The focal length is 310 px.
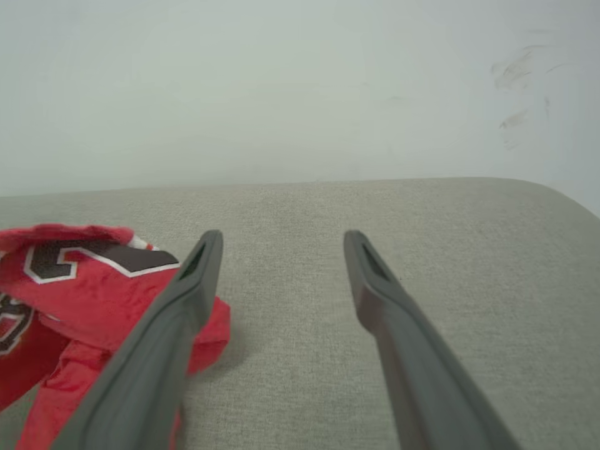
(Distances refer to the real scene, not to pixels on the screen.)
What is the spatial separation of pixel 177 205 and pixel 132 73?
30.5 cm

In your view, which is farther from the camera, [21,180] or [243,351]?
[21,180]

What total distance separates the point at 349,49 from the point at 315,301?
43.6 cm

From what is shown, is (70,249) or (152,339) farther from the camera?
(70,249)

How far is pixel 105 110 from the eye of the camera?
55.9 cm

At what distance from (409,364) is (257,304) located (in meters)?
0.204

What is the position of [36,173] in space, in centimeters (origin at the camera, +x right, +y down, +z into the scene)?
(-59.9, -11.7, 63.8)

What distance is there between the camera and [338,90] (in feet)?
1.769

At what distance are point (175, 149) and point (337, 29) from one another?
0.370 m

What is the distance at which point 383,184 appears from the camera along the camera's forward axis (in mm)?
442

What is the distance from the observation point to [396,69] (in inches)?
20.47

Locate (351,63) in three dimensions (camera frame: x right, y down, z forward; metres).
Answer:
(0.087, -0.273, 0.514)

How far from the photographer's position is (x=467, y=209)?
375mm

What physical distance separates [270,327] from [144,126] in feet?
1.703

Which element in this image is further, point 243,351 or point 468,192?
point 468,192

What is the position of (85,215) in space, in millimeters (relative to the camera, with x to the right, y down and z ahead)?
(-290, -12, 390)

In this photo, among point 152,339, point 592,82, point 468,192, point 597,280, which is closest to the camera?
point 152,339

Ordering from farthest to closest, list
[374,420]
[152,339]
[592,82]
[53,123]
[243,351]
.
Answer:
[53,123] → [592,82] → [243,351] → [374,420] → [152,339]

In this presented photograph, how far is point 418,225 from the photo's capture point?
345 millimetres

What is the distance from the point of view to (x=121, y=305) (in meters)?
0.156

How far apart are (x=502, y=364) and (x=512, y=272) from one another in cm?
10.2

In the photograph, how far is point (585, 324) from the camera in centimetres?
24.2

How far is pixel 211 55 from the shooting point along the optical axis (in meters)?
0.507
